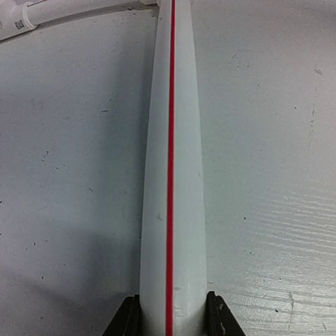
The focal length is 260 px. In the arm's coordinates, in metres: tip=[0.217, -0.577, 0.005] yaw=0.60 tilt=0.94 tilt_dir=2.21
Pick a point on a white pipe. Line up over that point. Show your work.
White pipe: pixel (171, 188)
Where the gripper would land: (177, 305)
Error right in the image ≈ -0.002 m
Error up in the image ≈ 0.049 m
Image right, in the arm's axes = (cos(yaw), sin(yaw)) = (cos(0.60), sin(0.60)) = (0.825, 0.565)
Image up, in the arm's axes = (-sin(yaw), cos(yaw)) = (-0.565, 0.825)
Move = error right · image right + error up · image up = -0.002 · (0.825, 0.565) + 0.049 · (-0.565, 0.825) = (-0.029, 0.039) m
New position = tip + move = (0.217, -0.577) + (-0.029, 0.039) = (0.188, -0.538) m
Length of the move = √((-0.029)² + 0.039²) = 0.049 m
Lined up already (within 0.02 m)? 0.049 ≥ 0.02, so no
